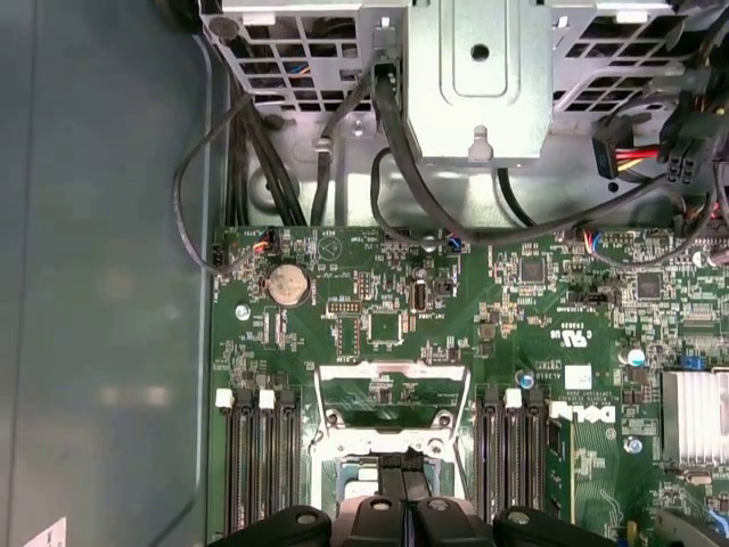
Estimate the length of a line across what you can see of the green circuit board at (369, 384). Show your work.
Physical size ≈ 22.5 cm
Edge pixels: (210, 383), (660, 388)
Size in the image = √((660 - 210)² + (388 - 383)²) = 450 px
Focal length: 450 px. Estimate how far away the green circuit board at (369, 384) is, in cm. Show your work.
Depth = focal length · physical size / size in the image = 450 · 22.5 / 450 = 22.5 cm
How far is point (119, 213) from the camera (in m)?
0.15
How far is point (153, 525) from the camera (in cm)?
17.6
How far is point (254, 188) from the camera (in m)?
0.25
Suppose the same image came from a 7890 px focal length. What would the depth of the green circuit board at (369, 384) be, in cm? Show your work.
Depth = focal length · physical size / size in the image = 7890 · 22.5 / 450 = 394.5 cm
